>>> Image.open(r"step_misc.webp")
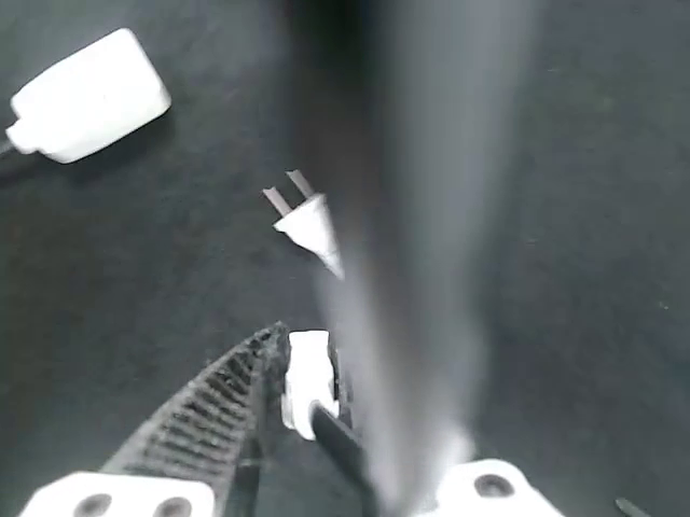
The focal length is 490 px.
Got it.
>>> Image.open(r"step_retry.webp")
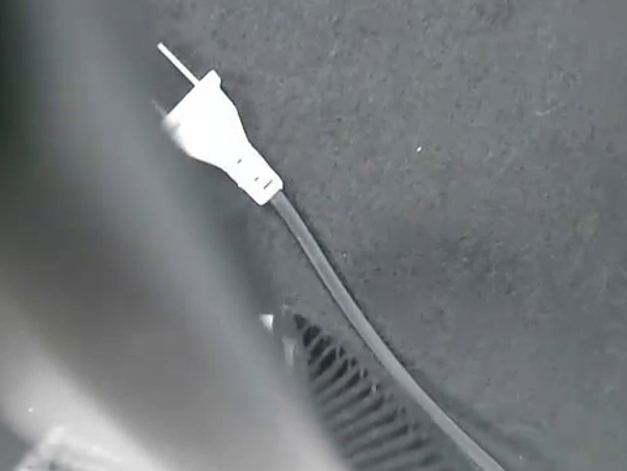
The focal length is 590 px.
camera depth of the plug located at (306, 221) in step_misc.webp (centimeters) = 20.7
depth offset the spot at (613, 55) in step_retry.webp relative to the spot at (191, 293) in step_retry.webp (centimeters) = 2.5
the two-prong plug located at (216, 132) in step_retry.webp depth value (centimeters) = 17.6
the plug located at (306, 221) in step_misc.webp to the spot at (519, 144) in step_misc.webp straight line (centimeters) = 10.2
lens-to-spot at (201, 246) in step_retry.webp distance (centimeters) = 16.7
